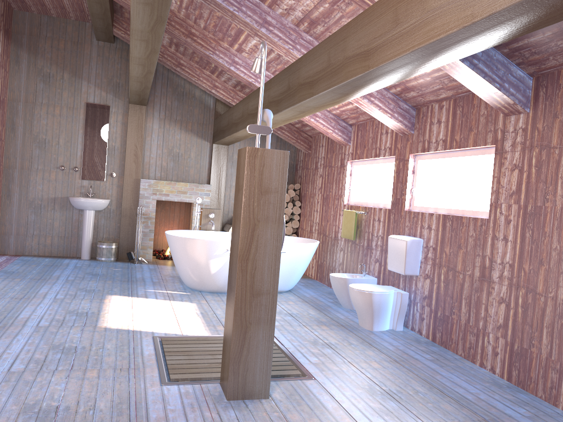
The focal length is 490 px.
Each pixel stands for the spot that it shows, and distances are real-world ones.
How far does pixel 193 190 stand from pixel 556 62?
18.8 ft

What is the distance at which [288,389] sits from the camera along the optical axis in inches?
121

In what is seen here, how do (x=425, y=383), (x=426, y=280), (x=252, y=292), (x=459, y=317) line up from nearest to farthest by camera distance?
(x=252, y=292) < (x=425, y=383) < (x=459, y=317) < (x=426, y=280)

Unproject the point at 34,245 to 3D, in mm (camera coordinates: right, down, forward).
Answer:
(-3765, 533, 7444)

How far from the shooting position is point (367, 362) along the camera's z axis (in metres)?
3.70

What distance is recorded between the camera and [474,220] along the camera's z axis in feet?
13.1

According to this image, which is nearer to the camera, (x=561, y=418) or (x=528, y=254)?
(x=561, y=418)

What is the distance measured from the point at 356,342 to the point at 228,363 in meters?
1.68

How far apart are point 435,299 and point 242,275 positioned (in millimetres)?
2336

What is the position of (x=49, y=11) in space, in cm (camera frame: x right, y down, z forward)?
(-341, -293, 716)

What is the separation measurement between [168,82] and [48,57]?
179 cm

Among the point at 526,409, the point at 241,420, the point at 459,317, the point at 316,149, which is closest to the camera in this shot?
the point at 241,420

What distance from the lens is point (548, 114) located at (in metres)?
3.35

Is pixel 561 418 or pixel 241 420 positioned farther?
pixel 561 418

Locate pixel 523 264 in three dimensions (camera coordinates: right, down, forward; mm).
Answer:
(1723, 382, 3478)

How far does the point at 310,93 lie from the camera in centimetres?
378

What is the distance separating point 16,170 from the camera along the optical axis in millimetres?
7317

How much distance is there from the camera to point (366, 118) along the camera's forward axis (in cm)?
591

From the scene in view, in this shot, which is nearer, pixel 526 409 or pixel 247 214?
pixel 247 214

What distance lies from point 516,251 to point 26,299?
14.5 feet

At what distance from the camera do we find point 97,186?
7667mm

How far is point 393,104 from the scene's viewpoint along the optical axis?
193 inches

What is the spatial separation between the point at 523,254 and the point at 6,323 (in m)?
4.02
